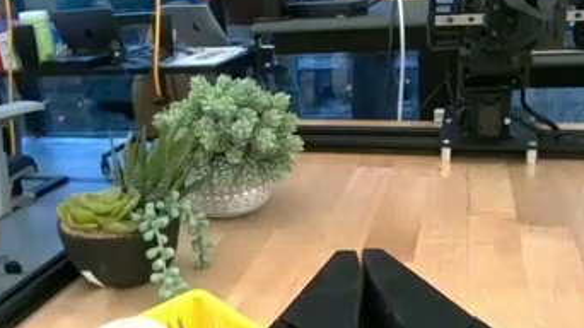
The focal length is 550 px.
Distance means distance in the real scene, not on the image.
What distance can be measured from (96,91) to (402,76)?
2.79 m

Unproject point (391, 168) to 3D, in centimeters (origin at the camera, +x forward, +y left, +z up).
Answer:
(70.9, -12.9, -0.6)

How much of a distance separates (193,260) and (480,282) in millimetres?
251

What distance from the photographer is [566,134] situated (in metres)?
0.71

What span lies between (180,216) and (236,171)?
0.301 feet

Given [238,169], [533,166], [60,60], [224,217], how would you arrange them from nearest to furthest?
1. [238,169]
2. [224,217]
3. [533,166]
4. [60,60]

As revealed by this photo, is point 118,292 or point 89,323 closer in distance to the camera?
point 89,323

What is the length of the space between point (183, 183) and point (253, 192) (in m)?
0.10

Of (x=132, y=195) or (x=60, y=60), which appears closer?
(x=132, y=195)

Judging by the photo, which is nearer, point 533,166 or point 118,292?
point 118,292

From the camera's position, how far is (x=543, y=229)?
1.706 feet

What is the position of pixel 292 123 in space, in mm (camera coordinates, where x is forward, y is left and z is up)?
(571, -1, 41)

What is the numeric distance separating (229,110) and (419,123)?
0.41 m

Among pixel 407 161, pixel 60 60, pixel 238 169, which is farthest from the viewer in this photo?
pixel 60 60

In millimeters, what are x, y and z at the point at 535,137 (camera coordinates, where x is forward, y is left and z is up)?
(709, -316, 34)

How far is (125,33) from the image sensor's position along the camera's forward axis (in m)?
2.66

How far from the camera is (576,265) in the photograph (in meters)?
0.45

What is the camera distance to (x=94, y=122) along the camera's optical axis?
3687mm

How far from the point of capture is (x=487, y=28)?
1.746 feet

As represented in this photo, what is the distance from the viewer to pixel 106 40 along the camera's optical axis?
7.941ft

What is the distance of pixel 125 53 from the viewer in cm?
239.4

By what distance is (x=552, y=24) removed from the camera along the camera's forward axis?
0.47m

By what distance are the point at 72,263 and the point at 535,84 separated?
901 mm
